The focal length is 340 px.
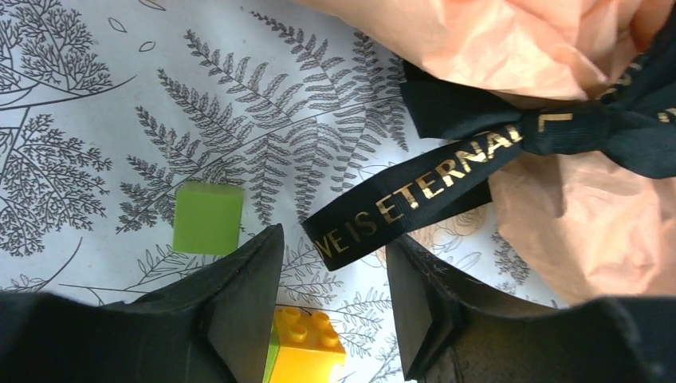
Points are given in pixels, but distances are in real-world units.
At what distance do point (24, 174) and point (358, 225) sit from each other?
133 millimetres

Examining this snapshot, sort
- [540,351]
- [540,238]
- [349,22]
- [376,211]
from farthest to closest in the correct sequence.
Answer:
[540,238]
[376,211]
[349,22]
[540,351]

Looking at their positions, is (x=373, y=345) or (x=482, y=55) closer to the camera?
(x=482, y=55)

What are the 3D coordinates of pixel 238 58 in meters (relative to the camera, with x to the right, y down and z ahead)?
(-0.044, -0.059, 0.148)

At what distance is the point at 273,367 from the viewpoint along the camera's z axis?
0.146 m

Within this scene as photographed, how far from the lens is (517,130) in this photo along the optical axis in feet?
0.402

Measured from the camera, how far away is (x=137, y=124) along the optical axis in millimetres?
142

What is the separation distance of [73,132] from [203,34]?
0.214 feet

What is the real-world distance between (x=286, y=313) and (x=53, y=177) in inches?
4.50

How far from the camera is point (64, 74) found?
0.131 m

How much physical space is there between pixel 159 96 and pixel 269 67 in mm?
48

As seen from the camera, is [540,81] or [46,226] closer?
[540,81]

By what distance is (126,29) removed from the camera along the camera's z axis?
134 mm

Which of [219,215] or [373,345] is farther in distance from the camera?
[373,345]

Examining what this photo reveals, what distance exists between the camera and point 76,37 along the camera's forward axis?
130 mm

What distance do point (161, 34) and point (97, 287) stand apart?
11.2 cm

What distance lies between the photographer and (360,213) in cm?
12.9

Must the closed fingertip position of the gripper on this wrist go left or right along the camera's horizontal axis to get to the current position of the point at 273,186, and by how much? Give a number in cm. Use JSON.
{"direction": "left", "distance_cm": 2.9}

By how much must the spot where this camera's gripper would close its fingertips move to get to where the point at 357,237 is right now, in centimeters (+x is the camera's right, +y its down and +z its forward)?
(0.9, -0.3, -1.8)

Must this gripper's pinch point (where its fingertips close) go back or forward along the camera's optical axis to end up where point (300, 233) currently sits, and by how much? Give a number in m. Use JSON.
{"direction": "forward", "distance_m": 0.022}

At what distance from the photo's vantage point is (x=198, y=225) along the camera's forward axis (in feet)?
0.434

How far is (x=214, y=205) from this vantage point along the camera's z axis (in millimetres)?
132

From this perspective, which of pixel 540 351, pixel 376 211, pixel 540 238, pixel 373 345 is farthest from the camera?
pixel 373 345

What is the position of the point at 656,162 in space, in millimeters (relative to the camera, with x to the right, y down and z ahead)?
(105, -11, 112)

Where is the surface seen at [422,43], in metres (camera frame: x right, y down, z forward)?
(0.024, -0.044, 0.098)

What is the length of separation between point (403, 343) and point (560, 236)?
0.083 meters

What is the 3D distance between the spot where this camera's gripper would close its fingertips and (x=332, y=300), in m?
0.051
